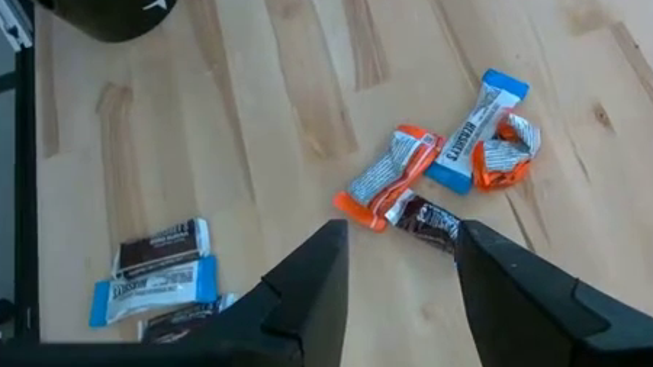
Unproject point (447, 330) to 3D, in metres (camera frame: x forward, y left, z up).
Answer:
(0.301, -0.079, -0.094)

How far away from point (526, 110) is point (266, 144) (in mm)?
199

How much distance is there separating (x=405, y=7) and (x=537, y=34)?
10.8cm

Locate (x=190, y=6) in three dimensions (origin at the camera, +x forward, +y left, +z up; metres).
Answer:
(0.443, 0.125, 0.165)

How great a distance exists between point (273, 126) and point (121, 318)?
17.8cm

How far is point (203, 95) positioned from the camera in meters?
0.408

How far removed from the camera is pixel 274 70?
15.65 inches

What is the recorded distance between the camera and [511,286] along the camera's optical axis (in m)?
0.072

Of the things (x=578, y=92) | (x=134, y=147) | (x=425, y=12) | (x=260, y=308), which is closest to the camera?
(x=260, y=308)

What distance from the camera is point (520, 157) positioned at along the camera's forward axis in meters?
0.298

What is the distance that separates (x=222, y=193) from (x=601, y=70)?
29.9cm

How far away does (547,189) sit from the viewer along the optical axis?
310 mm

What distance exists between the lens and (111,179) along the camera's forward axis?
406 mm

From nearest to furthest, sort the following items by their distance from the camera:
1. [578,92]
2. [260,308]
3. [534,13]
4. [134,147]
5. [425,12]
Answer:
[260,308]
[578,92]
[534,13]
[425,12]
[134,147]

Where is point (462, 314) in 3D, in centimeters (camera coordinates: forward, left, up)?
(30.2, -8.9, -8.5)

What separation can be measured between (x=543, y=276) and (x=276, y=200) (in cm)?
29.7

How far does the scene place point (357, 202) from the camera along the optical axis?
1.077ft

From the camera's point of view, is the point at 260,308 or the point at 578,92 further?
the point at 578,92

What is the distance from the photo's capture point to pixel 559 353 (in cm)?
5.9

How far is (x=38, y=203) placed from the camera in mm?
417

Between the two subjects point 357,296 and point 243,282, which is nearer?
point 357,296

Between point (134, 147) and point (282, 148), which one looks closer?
point (282, 148)

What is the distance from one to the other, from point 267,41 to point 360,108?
0.109 metres
